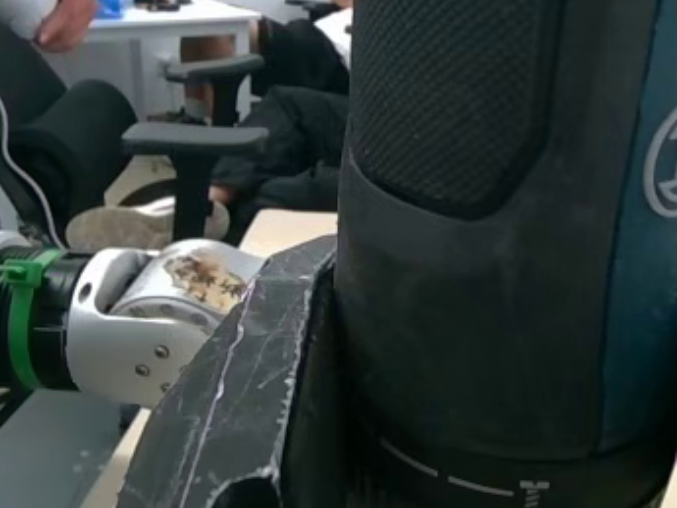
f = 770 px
Estimate how far from the lens the spot at pixel (436, 8) is.
1: 1 inch
2: 4 inches
3: 2 inches

3

Camera distance of the spot at pixel (375, 483)?
1: 2 inches
2: 1 inch
3: 3 inches

3

What's the distance from my viewpoint to the spot at pixel (628, 175)?
1: 2 inches
2: 1 inch

1

